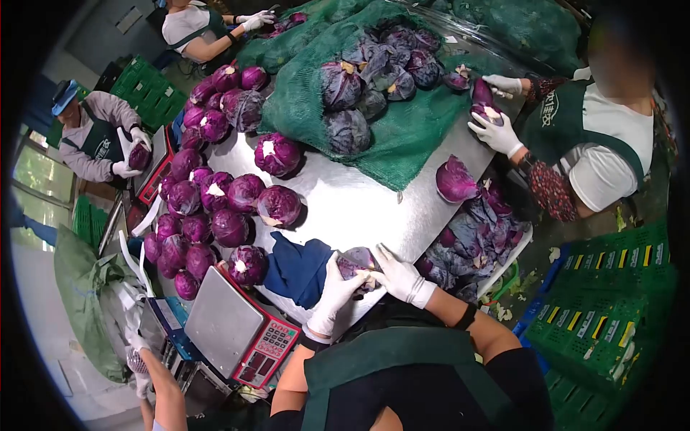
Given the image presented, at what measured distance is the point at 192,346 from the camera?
0.487 metres

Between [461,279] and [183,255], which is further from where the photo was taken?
[461,279]

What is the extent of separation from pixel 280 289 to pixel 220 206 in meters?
0.297

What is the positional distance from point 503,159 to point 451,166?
432mm

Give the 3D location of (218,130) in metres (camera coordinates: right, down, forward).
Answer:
(-0.469, -0.299, 0.665)

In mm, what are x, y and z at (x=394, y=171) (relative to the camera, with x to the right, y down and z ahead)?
(122, -108, 564)

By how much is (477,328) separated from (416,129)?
20.36 inches

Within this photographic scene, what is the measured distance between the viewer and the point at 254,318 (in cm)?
46.1

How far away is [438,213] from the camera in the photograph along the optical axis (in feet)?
1.839

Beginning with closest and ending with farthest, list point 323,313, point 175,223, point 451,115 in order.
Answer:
point 323,313
point 451,115
point 175,223

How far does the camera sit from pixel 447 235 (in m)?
0.742

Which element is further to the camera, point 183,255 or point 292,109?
point 183,255

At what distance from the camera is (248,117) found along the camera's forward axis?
0.595m

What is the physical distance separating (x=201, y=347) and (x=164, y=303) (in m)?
0.251

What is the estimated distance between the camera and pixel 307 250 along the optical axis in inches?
22.57

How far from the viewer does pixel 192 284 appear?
1.871ft

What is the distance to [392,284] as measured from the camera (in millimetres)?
414

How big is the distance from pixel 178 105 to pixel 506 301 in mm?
3793

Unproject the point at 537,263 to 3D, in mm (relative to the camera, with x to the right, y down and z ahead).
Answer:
(1371, 368, 1123)

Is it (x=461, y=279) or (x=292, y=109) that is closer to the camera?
(x=292, y=109)

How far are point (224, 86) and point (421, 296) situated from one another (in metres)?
0.919

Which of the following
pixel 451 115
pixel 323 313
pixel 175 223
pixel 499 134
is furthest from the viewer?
pixel 175 223

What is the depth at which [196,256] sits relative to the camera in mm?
535
